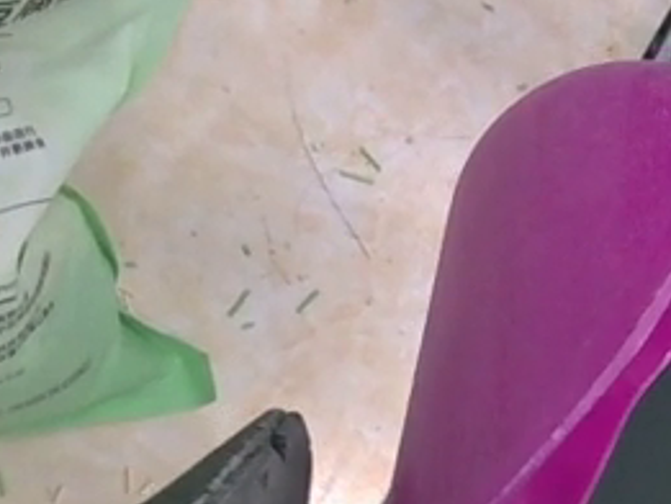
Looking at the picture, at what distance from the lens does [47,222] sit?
13.44 inches

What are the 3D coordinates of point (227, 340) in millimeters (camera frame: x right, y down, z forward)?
(-42, 36, 461)

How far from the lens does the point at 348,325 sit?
48.2 cm

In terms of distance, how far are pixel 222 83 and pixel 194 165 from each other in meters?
0.045

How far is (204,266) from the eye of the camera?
47.2 centimetres

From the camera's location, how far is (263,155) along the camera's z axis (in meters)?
0.503

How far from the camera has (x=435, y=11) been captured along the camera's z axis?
0.572 metres

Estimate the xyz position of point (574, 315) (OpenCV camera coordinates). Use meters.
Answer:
(0.029, 0.008, 0.131)

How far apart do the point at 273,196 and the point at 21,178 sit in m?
0.181

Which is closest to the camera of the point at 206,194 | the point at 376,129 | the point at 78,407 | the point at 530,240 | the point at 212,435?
the point at 530,240

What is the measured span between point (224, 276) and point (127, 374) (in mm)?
76

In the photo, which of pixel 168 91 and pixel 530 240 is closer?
pixel 530 240

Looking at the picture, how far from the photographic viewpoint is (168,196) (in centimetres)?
48.0

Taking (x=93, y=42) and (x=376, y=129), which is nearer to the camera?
(x=93, y=42)

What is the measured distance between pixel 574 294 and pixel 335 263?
0.360 metres

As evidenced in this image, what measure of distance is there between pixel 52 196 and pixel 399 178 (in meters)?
0.218

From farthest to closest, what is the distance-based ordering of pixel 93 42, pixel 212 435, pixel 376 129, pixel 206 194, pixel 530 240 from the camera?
pixel 376 129 > pixel 206 194 > pixel 212 435 > pixel 93 42 > pixel 530 240

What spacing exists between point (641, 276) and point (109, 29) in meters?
0.256

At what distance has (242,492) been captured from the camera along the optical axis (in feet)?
0.404

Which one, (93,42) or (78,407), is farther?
(78,407)

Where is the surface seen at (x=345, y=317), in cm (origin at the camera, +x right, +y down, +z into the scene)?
(0.6, 2.8, 48.4)

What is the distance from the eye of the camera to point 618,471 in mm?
488

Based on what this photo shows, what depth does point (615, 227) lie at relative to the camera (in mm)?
138
